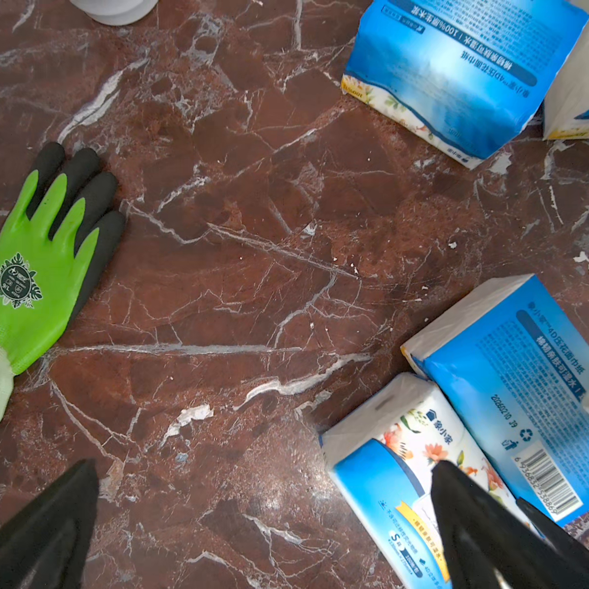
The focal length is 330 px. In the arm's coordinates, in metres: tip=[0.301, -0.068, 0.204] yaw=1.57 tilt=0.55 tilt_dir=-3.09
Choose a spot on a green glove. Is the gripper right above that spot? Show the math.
Green glove: at (21, 286)
Going straight down, the gripper lands at: (274, 373)
Error right in the image ≈ -0.217 m
Error up in the image ≈ 0.073 m
Image right, in the arm's axes = (cos(yaw), sin(yaw)) = (cos(1.57), sin(1.57)) = (0.001, 1.000)
Image up, in the arm's axes = (-sin(yaw), cos(yaw)) = (-1.000, 0.001)
Move = error right · image right + error up · image up = -0.217 · (0.001, 1.000) + 0.073 · (-1.000, 0.001) = (-0.073, -0.217) m
Target = tip + move = (0.301, -0.068) + (-0.073, -0.217) = (0.228, -0.285) m
Length of the move = √((-0.073)² + (-0.217)²) = 0.229 m
Lined up (within 0.02 m)? 0.229 ≥ 0.02, so no
